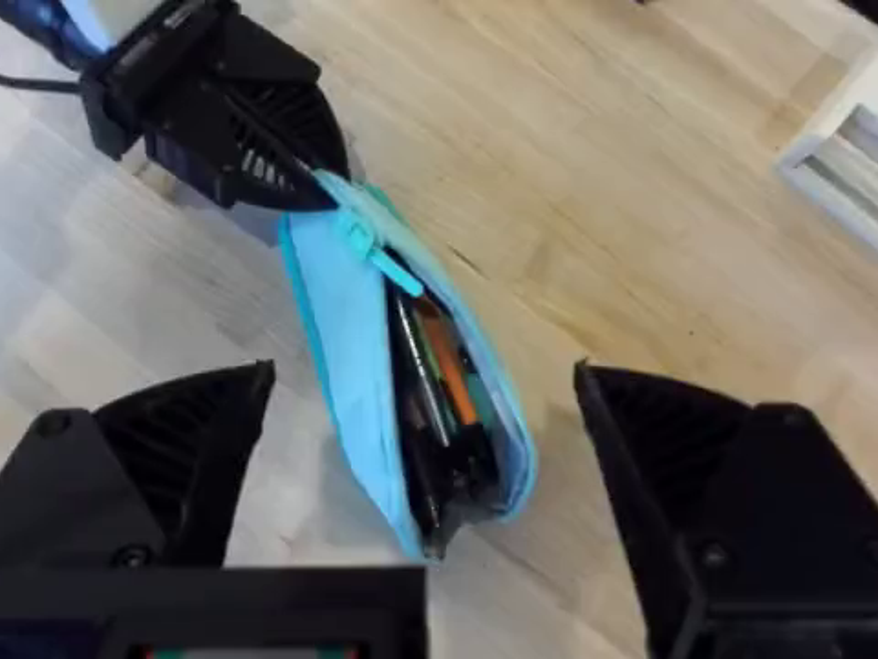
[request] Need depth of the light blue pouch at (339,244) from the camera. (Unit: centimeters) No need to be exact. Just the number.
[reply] 37
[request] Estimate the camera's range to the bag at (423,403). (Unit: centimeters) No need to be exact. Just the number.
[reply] 39
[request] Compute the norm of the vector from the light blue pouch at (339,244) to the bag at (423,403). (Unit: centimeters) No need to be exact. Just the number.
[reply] 10
